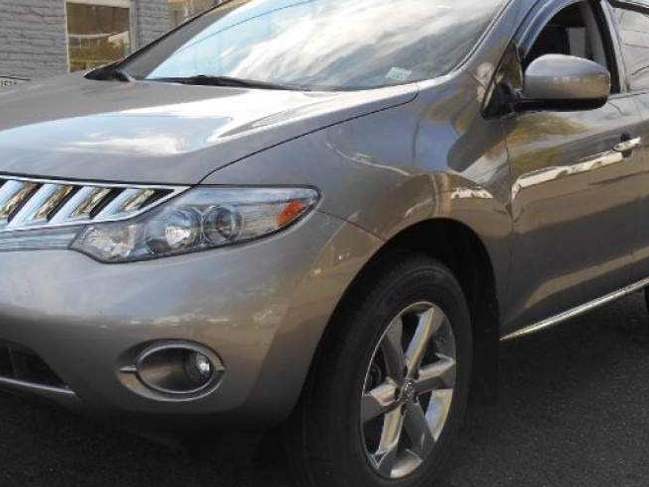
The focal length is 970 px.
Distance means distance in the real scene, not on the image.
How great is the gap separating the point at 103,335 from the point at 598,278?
6.93 ft

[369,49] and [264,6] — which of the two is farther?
[264,6]

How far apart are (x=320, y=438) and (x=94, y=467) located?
902 millimetres

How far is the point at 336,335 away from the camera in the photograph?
99.7 inches

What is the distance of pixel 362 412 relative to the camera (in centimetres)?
264

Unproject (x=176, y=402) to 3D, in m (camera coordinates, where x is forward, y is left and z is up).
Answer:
(2.32, 0.36, -0.38)

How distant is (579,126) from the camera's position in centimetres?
346

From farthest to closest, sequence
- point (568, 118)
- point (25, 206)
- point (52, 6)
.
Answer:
1. point (52, 6)
2. point (568, 118)
3. point (25, 206)

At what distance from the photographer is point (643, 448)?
11.1 feet

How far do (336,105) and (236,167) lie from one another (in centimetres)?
44

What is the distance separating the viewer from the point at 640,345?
187 inches

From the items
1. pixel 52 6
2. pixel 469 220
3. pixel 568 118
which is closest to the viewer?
pixel 469 220

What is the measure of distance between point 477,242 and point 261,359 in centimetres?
95

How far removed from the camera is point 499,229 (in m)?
3.04

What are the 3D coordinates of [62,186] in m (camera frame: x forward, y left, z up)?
(2.42, 0.66, 0.14)

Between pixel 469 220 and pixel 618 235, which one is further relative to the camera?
pixel 618 235

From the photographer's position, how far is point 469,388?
3135mm

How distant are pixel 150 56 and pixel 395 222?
1722mm

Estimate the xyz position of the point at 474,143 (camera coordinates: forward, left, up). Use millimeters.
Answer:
(2950, -452, 303)

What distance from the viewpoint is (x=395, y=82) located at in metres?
3.02

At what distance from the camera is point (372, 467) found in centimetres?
271

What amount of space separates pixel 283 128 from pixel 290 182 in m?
0.19

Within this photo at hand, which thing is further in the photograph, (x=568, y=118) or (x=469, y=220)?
(x=568, y=118)
